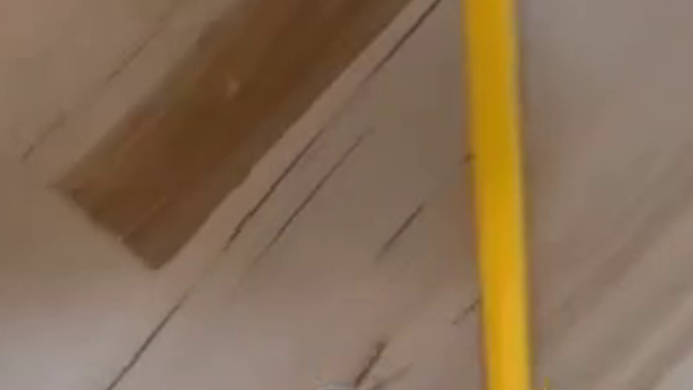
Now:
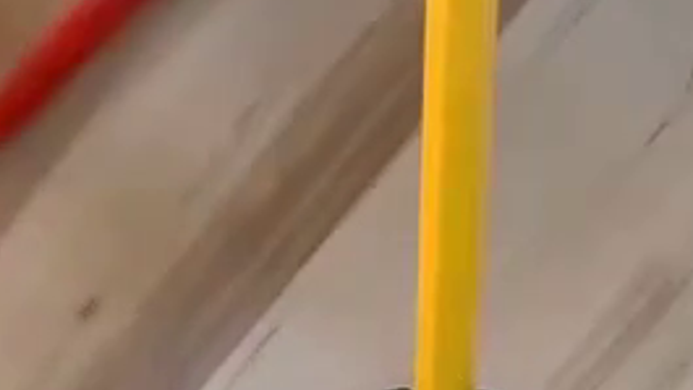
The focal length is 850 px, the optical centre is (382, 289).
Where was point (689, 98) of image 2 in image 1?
out of view
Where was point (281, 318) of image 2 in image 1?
out of view
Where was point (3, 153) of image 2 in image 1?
out of view
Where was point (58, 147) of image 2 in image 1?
out of view
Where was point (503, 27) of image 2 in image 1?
out of view
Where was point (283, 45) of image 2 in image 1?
out of view
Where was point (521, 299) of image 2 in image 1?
out of view
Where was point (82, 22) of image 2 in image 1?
out of view
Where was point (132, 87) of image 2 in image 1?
out of view
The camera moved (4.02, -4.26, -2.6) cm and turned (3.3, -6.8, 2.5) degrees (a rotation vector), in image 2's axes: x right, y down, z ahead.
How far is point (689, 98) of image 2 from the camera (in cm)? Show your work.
In image 1: out of view, so can't triangulate
Depth ≈ 14.5 cm
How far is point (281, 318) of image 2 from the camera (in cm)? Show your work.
In image 1: out of view, so can't triangulate
Depth ≈ 15.3 cm
